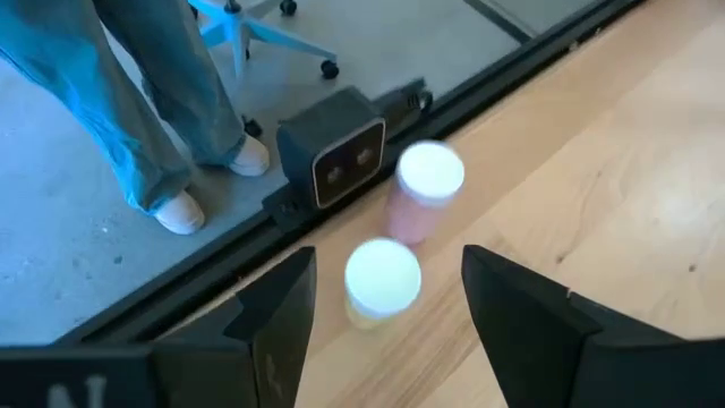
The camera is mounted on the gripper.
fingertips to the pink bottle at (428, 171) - 1.7 cm right, then 1.4 cm up, then 4.6 cm forward.
